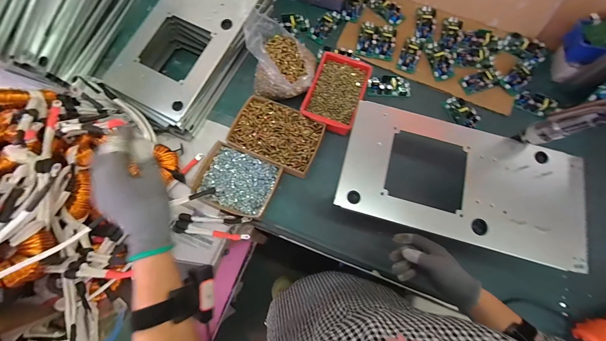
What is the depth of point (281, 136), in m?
0.634
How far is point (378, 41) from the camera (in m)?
0.749
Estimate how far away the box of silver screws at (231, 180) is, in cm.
62.6
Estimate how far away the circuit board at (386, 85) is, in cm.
72.4
